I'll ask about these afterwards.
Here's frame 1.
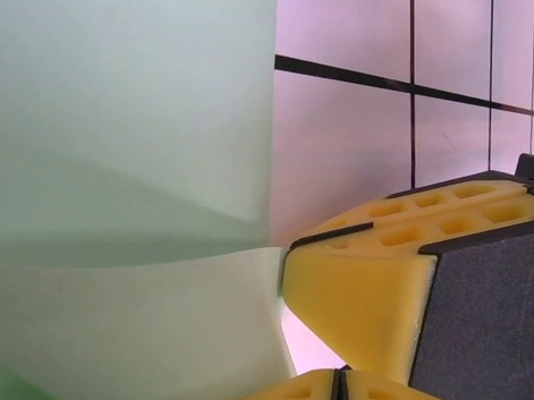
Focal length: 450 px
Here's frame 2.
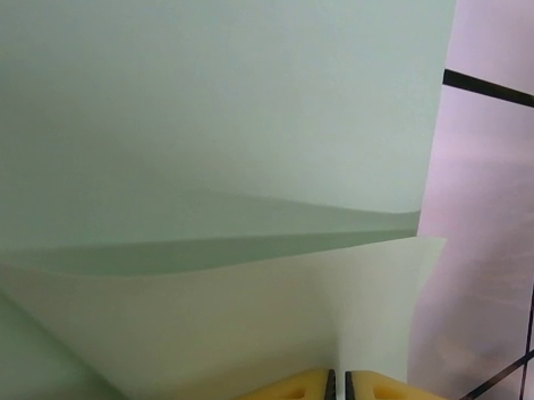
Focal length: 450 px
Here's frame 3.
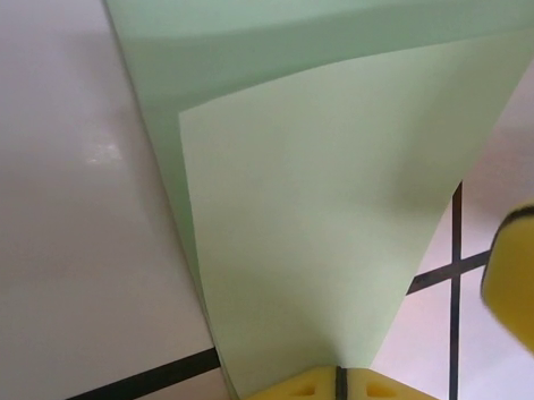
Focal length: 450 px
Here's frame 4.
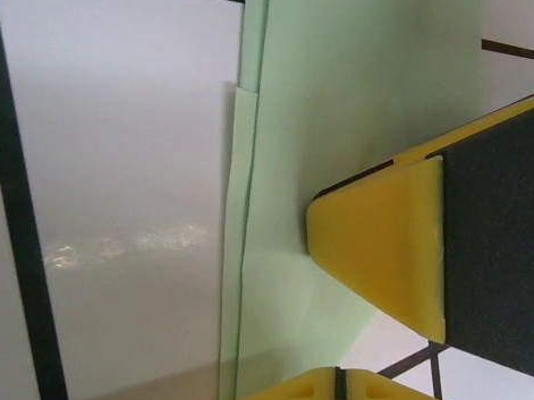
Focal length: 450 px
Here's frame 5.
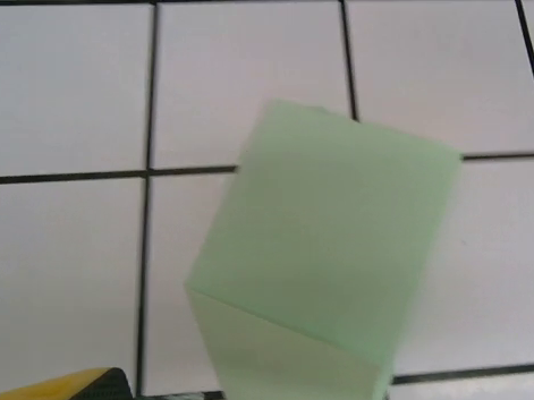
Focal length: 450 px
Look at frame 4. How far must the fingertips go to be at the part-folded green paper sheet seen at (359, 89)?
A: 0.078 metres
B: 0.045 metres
A

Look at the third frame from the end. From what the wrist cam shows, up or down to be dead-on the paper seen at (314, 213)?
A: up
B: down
A

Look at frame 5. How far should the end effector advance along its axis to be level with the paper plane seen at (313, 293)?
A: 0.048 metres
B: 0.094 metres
B

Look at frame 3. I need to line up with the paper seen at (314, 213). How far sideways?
0.005 metres to the left.

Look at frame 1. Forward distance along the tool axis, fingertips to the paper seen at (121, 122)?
0.018 metres.

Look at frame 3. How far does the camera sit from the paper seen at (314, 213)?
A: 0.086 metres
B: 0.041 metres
A

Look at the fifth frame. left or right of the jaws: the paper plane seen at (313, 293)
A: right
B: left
B

